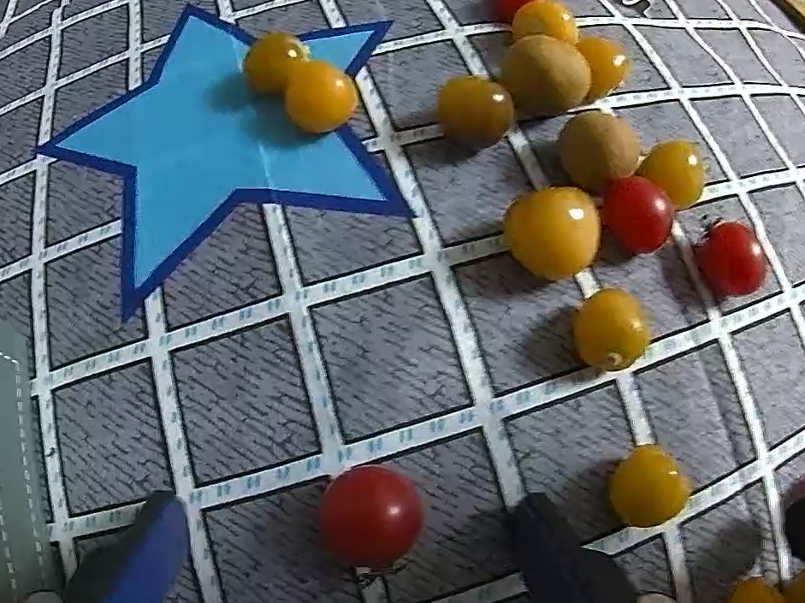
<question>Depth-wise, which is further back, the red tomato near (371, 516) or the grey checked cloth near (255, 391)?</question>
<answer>The grey checked cloth.</answer>
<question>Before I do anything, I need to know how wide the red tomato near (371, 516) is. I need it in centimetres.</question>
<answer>2.2 cm.</answer>
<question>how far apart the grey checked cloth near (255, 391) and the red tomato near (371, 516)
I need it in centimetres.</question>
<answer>4.7 cm.</answer>
